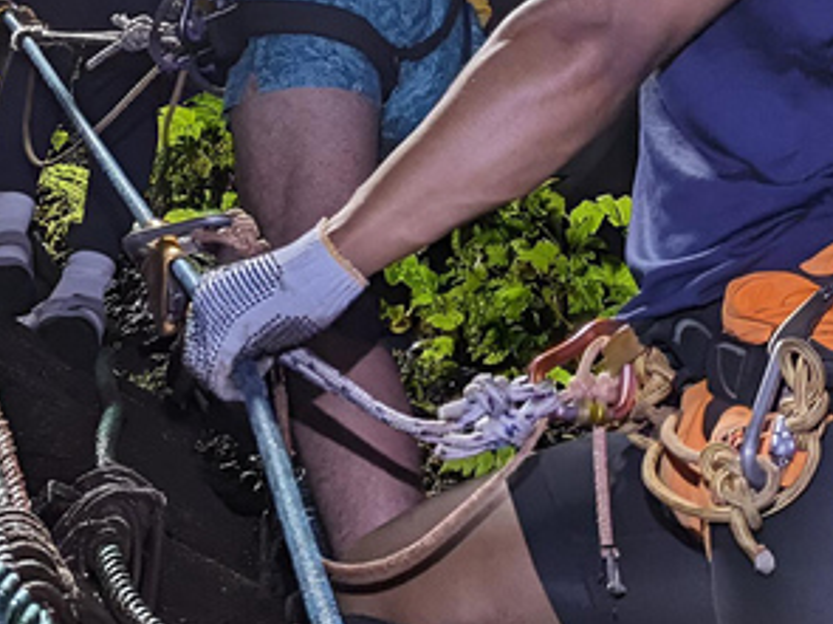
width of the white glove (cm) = 9
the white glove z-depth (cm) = 149
